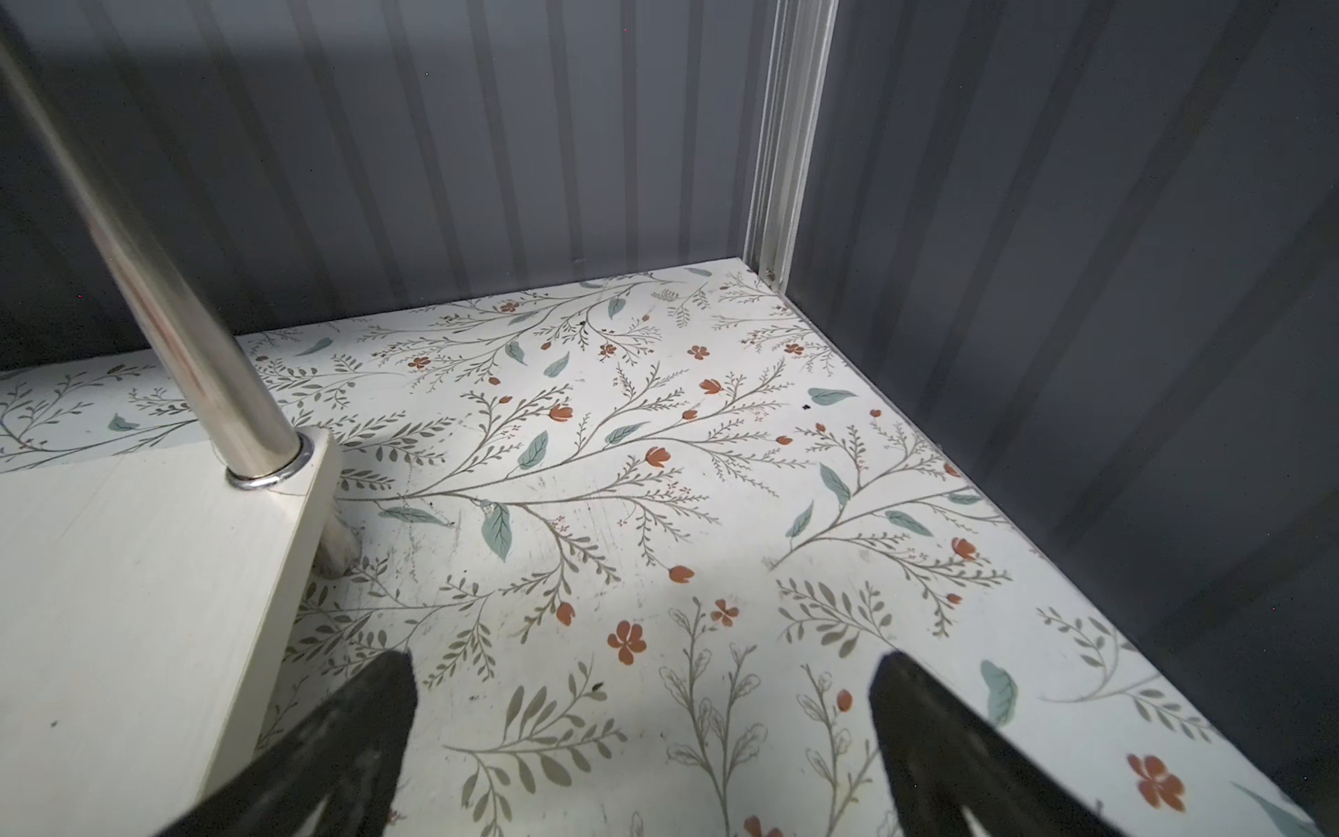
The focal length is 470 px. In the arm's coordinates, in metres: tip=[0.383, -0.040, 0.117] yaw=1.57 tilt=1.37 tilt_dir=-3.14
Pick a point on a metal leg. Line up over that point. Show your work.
Metal leg: at (160, 291)
Spot straight below the gripper: (640, 825)
Gap right in the image ≈ -0.148 m
Gap up in the image ≈ 0.092 m
Image right, in the arm's axes = (cos(yaw), sin(yaw)) = (cos(1.57), sin(1.57)) = (0.001, 1.000)
Image up, in the arm's axes = (-sin(yaw), cos(yaw)) = (-1.000, 0.001)
Move = gap right × image right + gap up × image up = -0.148 × (0.001, 1.000) + 0.092 × (-1.000, 0.001) = (-0.092, -0.148) m
Target = tip + move = (0.383, -0.040) + (-0.092, -0.148) = (0.291, -0.188) m
Distance to move = √((-0.092)² + (-0.148)²) = 0.174 m
Lined up already (within 0.02 m)? 0.174 ≥ 0.02, so no
